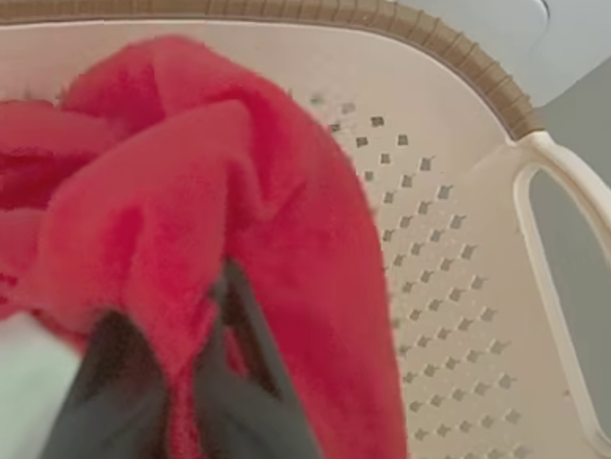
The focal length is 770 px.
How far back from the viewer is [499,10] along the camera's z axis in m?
0.35

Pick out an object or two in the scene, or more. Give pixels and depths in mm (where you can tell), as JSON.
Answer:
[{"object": "basket", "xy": [48, 0], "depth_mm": 251}, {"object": "red garment", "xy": [144, 194]}]

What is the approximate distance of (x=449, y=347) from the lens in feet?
0.91

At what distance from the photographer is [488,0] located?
341 millimetres

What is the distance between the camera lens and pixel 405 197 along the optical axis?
0.28 metres

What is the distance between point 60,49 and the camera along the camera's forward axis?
0.853ft
